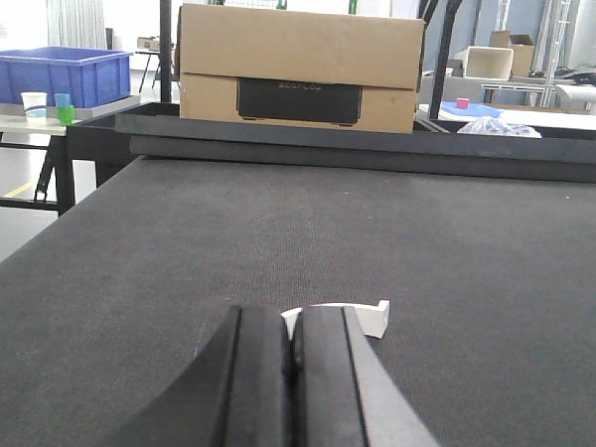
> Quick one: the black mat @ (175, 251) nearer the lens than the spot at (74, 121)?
yes
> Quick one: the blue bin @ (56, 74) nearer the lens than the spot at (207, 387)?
no
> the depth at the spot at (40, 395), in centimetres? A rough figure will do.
33
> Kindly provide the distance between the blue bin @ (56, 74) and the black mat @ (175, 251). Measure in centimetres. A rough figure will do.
119
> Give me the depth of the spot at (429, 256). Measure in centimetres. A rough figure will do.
60
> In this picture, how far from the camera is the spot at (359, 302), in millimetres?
483
